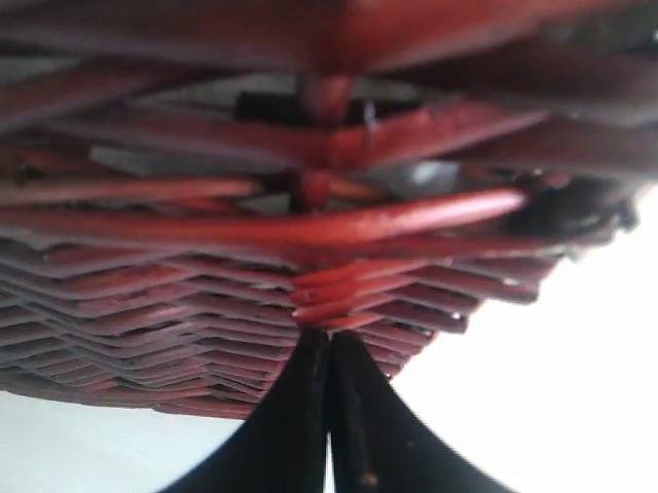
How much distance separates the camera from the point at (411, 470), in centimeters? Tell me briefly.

Relative to the camera, the point at (411, 470) sits at a depth of 6.5cm.

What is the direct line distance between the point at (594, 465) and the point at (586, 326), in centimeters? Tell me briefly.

Measured point to point, the point at (594, 465) and the point at (586, 326) are 7.7cm apart.

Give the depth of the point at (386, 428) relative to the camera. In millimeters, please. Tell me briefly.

Along the camera's viewing axis, the point at (386, 428) is 76mm out.

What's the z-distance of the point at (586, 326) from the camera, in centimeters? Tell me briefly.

The camera is separated from the point at (586, 326) by 29.8cm.

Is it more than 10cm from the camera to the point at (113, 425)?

yes

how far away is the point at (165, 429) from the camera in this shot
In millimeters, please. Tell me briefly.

The point at (165, 429) has a depth from the camera of 246mm.

